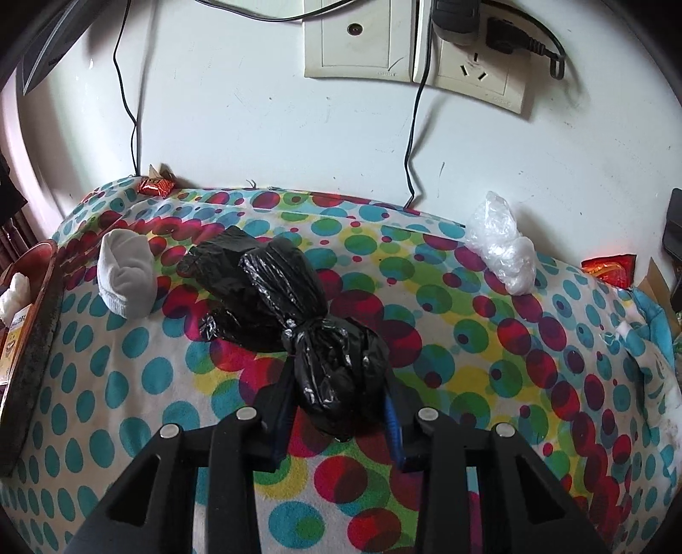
* **the spot at (186, 114) depth (from camera):** 20.3 centimeters
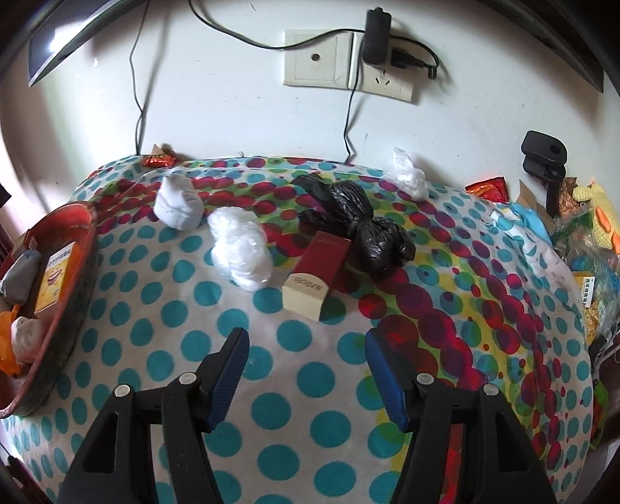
* **the spot at (229, 227) depth (from camera):** 17.2 centimeters
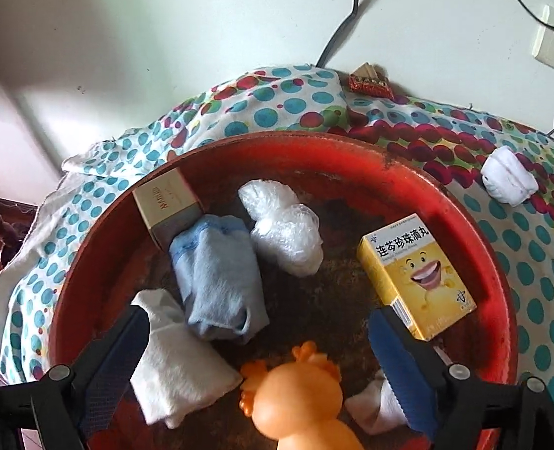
* **the spot at (416, 198) depth (from camera):** 24.3 centimeters
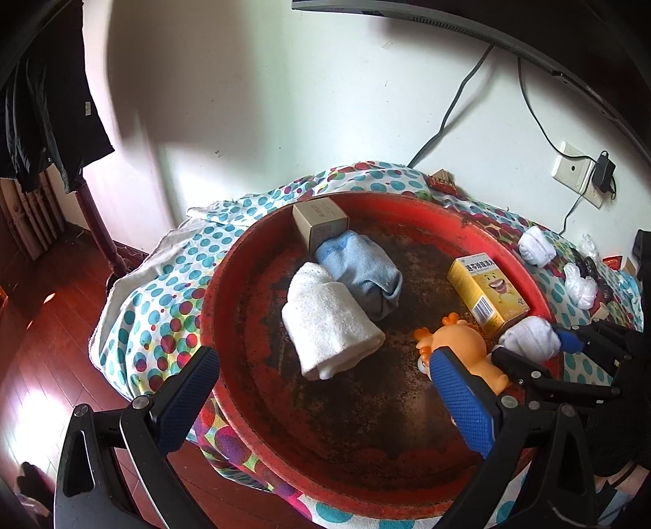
* **the spot at (302, 352) depth (from camera):** 15.3 centimeters
